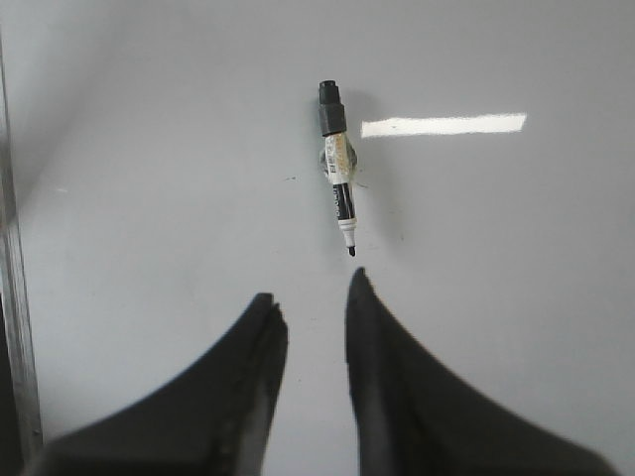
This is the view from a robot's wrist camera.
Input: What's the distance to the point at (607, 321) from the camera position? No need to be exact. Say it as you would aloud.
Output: forty-one centimetres
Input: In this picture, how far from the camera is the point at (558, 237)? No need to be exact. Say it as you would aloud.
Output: forty centimetres
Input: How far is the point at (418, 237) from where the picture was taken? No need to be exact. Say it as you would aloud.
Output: forty-one centimetres
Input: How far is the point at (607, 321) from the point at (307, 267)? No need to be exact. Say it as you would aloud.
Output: twenty-six centimetres
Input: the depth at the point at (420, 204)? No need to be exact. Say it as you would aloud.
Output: forty centimetres
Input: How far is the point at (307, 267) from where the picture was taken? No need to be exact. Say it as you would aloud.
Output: forty-one centimetres
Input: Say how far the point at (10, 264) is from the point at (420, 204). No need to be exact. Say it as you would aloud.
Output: thirty-five centimetres
